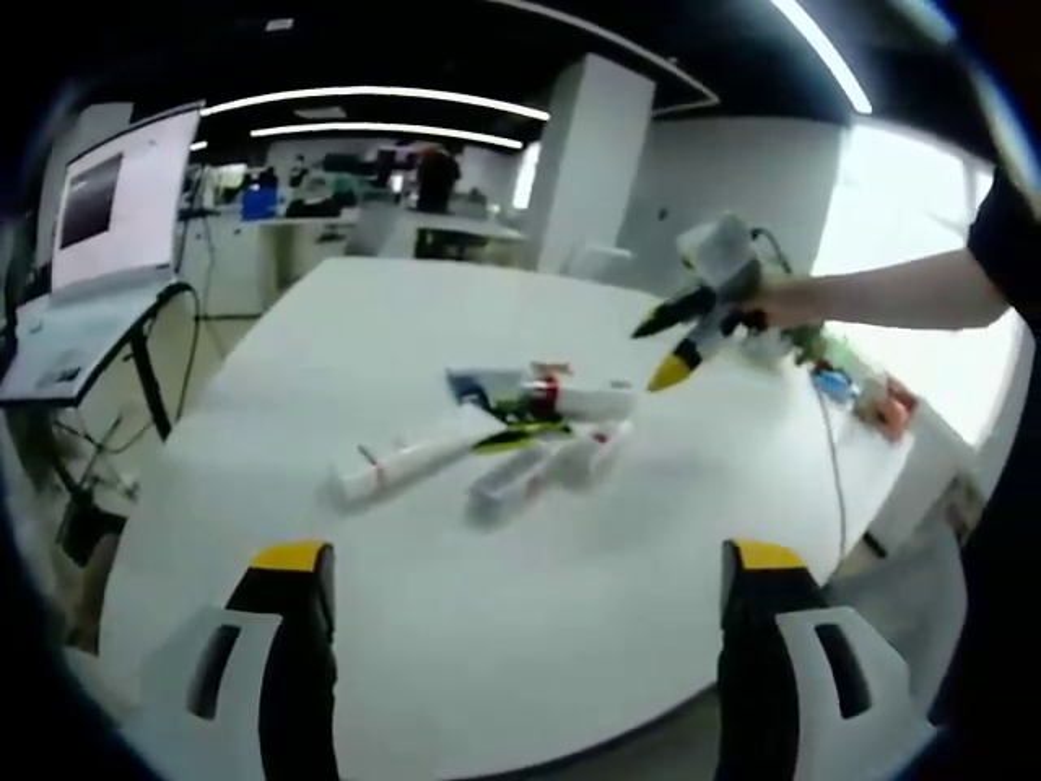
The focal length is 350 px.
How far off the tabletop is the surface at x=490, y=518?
0.000 meters
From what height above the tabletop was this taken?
0.233 meters
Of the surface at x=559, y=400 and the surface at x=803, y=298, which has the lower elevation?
the surface at x=559, y=400
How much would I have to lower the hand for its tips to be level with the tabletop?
0.128 meters
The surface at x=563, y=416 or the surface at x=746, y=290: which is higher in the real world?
the surface at x=746, y=290
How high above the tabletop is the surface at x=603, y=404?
0.020 meters
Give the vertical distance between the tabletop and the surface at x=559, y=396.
0.027 meters
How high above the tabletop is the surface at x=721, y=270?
0.227 meters
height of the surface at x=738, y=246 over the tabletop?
0.257 meters
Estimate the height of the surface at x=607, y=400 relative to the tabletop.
0.025 meters
